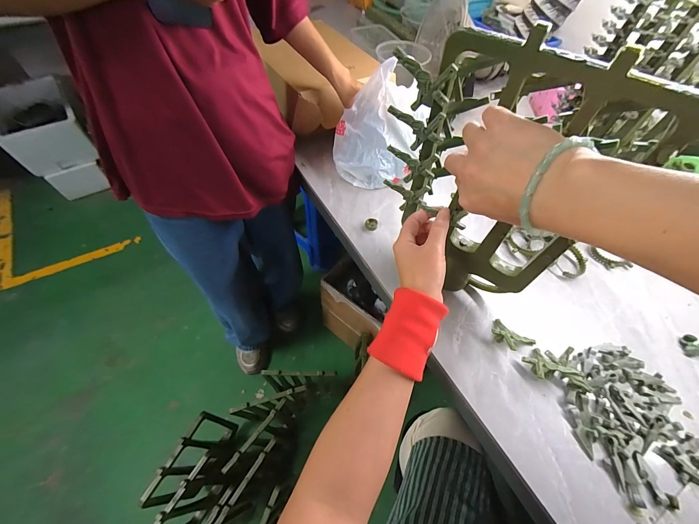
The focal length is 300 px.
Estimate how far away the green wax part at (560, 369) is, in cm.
40.9
